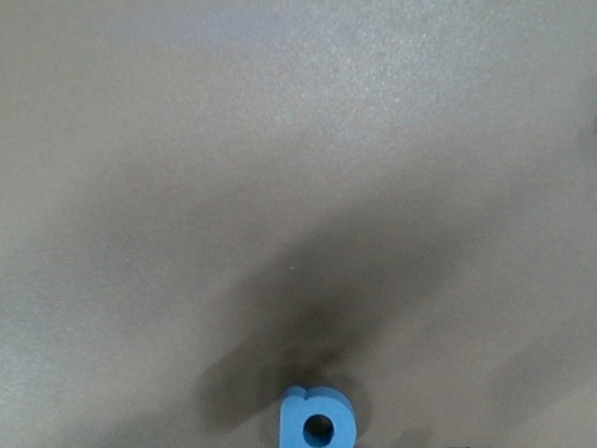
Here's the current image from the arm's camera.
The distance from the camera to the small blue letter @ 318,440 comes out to 15 centimeters.
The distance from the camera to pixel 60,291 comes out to 16 centimeters.
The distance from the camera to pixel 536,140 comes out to 14 centimeters.
